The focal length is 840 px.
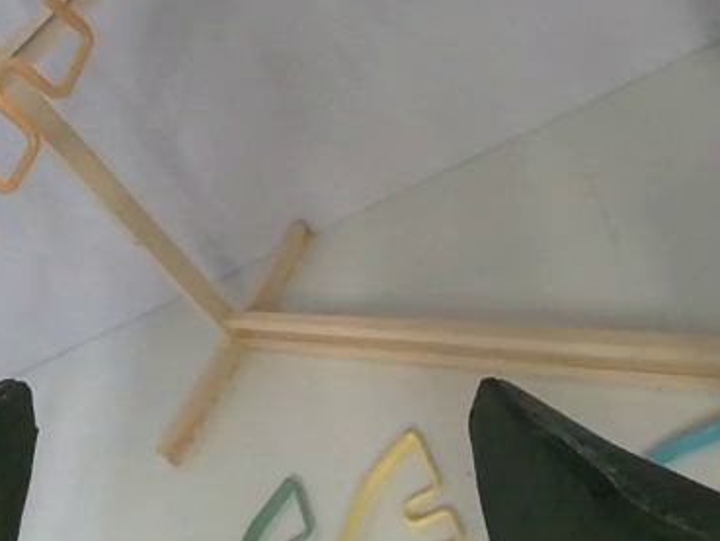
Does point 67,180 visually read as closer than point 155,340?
Yes

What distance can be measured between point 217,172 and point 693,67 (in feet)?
1.41

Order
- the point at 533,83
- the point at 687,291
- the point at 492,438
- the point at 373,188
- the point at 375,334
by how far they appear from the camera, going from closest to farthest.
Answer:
the point at 492,438 → the point at 687,291 → the point at 375,334 → the point at 533,83 → the point at 373,188

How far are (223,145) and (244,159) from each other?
2.6cm

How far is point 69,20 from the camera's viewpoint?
0.53 meters

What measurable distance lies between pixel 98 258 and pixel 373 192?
0.30 m

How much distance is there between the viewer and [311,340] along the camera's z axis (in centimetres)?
74.2

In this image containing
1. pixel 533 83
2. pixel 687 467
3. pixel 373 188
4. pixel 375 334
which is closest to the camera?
pixel 687 467

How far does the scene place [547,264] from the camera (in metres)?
0.68

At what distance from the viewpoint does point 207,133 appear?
0.78 m

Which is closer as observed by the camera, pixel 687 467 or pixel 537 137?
pixel 687 467

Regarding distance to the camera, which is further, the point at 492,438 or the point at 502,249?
the point at 502,249

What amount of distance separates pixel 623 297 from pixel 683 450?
132 mm

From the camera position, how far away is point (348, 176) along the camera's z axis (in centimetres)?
82.4

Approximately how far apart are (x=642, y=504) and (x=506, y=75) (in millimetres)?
705

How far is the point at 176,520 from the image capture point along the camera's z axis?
685mm

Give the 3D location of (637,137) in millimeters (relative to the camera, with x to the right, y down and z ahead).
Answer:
(224, -108, 724)

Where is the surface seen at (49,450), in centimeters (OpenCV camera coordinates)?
(-32.8, 18.9, 85.0)

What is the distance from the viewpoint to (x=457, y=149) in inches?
31.98

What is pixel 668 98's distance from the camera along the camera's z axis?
73.6cm

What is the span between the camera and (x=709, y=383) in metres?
0.54

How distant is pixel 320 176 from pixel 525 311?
26.3 centimetres

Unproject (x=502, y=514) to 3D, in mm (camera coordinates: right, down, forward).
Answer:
(22, 38, 133)
